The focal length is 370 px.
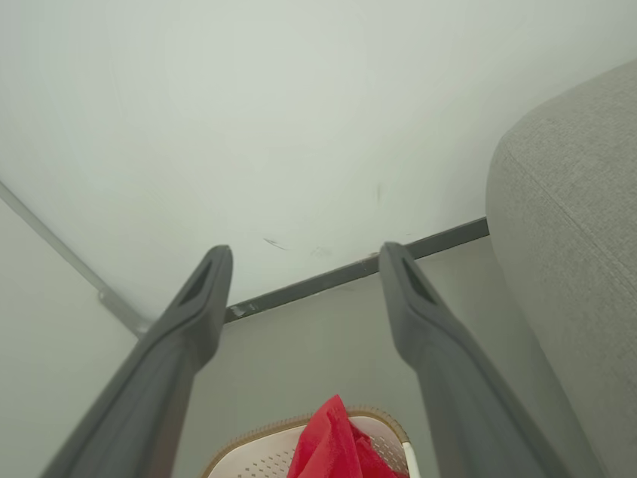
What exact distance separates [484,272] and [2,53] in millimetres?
988

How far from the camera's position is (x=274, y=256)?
0.869 metres

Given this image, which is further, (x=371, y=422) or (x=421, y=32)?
(x=421, y=32)

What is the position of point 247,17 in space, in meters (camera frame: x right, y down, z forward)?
(-0.113, -0.352, 0.586)

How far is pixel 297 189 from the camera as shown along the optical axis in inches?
30.12

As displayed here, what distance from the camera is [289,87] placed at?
649mm

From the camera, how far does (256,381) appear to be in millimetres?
787

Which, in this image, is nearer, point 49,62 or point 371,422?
point 371,422

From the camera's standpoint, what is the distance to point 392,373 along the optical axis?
0.660m

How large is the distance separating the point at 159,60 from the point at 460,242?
0.683 m

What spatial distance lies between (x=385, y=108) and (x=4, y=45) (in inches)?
27.43

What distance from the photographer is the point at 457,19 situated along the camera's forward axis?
1.911ft

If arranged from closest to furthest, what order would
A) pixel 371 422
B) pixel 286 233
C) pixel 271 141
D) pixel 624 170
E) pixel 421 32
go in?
1. pixel 624 170
2. pixel 371 422
3. pixel 421 32
4. pixel 271 141
5. pixel 286 233

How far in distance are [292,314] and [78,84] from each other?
655 millimetres

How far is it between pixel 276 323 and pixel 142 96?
1.872 feet

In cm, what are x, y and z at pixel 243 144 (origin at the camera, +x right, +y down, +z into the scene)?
(-14.6, -18.2, 71.3)

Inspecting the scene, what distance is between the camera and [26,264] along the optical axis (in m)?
0.772

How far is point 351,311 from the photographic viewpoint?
0.823m

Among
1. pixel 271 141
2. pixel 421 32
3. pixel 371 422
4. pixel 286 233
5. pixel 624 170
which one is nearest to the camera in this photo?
pixel 624 170

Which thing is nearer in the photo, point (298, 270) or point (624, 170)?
point (624, 170)

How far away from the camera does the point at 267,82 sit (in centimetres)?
64.5

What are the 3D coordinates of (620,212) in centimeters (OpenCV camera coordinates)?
(20.6, -1.8, 27.0)

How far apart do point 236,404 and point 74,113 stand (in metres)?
0.670
